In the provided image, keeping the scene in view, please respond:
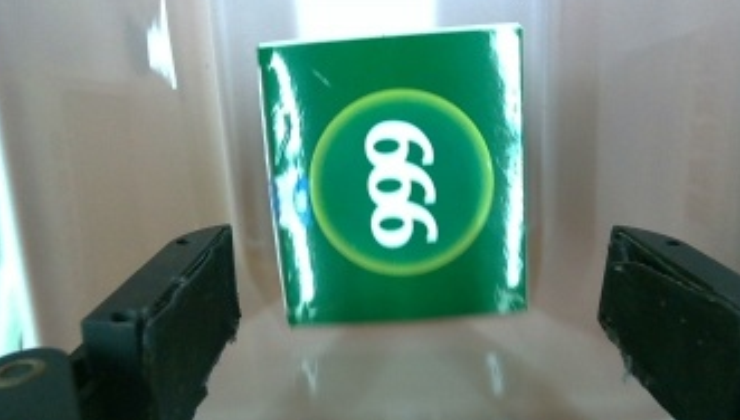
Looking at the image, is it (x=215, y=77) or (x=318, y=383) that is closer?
(x=215, y=77)

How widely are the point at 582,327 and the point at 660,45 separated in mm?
132

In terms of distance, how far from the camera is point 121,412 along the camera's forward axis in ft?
0.219

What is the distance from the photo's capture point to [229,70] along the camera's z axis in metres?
0.215

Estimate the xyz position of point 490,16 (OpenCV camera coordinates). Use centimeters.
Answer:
(5.1, -8.2, 20.8)

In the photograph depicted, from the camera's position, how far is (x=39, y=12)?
0.214 m

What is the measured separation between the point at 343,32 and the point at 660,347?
175 mm

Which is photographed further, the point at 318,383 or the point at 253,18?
the point at 318,383

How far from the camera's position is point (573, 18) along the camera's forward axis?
207 millimetres

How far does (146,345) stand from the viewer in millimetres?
65

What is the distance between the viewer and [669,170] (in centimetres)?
21.8

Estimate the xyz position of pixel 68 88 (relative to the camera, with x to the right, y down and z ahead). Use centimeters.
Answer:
(-13.5, -5.4, 21.8)

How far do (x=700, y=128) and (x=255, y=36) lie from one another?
0.657ft

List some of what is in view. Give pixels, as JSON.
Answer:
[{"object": "green box", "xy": [399, 191]}]

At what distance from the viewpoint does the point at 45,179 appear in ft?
0.740

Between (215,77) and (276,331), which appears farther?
(276,331)

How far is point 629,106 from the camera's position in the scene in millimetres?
213

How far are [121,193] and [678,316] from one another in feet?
0.735
